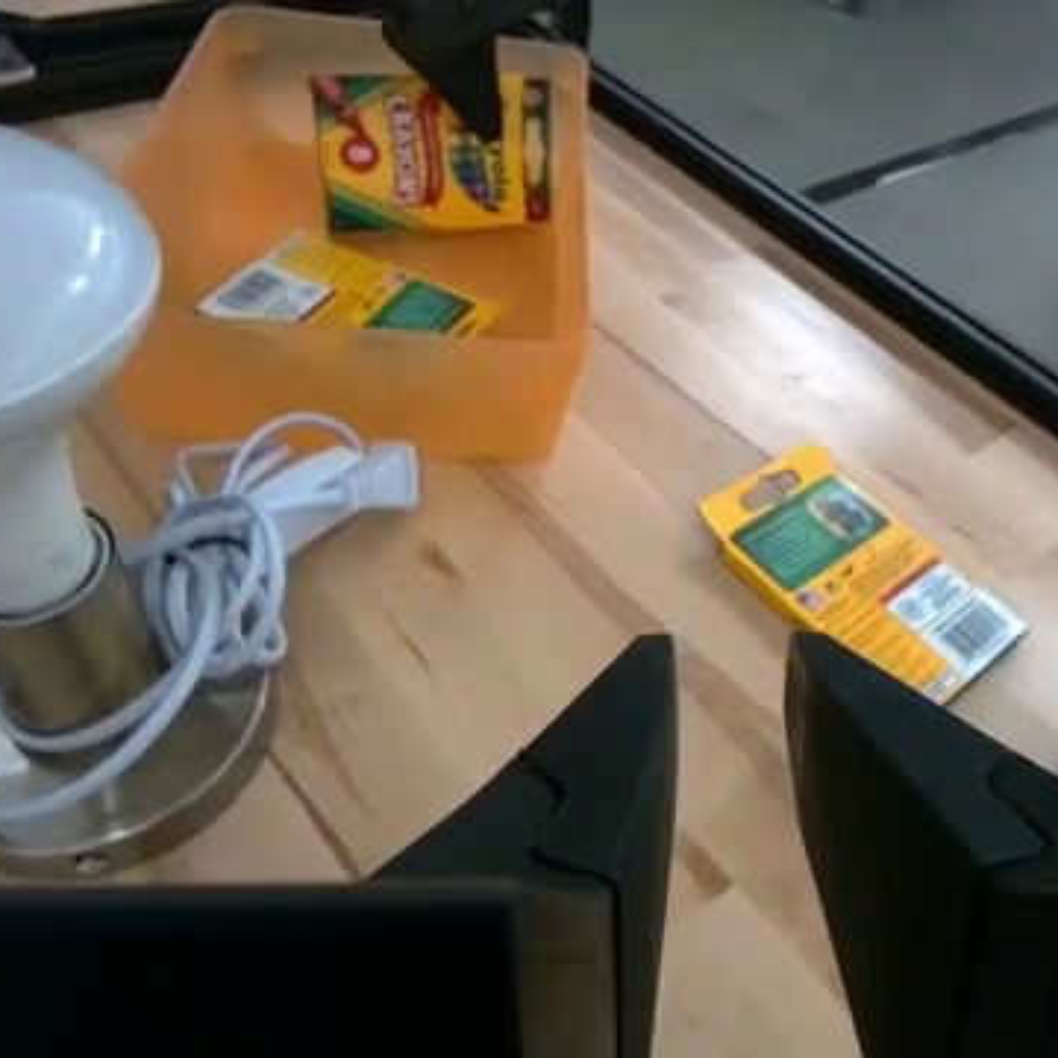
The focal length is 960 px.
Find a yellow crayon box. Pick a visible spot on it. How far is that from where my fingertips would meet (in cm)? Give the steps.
Where the fingertips would meet: pixel (752, 683), depth ~ 10.9 cm
Yellow crayon box: pixel (850, 574), depth ~ 36.4 cm
Forward = object depth - fingertip depth = 36.4 - 10.9 = 25.5 cm
Right of the fingertips ~ 6.2 cm
Down from the fingertips ~ 0.2 cm
Total distance = sqrt(forward**2 + right**2 + down**2) = sqrt(25.5**2 + 6.2**2 + 0.2**2) = 26.2 cm
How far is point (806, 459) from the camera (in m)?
0.402
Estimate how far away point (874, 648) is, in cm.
34.3
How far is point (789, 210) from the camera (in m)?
0.532
